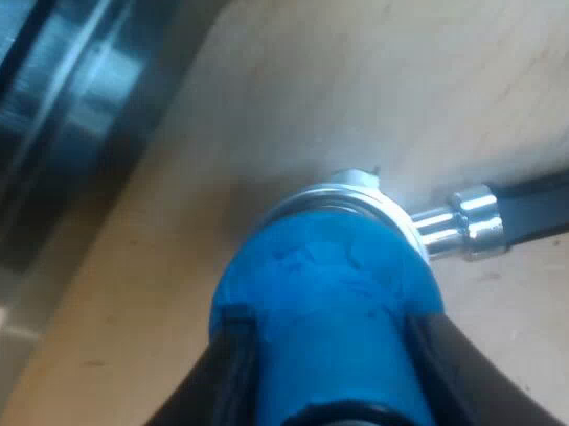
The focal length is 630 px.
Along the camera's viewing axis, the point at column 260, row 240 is 135 mm out.
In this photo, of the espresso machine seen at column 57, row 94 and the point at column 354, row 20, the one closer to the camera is the espresso machine seen at column 57, row 94.
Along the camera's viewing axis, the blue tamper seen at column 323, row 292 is 114 mm out.
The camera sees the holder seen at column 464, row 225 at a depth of 210 mm.
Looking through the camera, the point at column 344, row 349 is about 93 mm away.
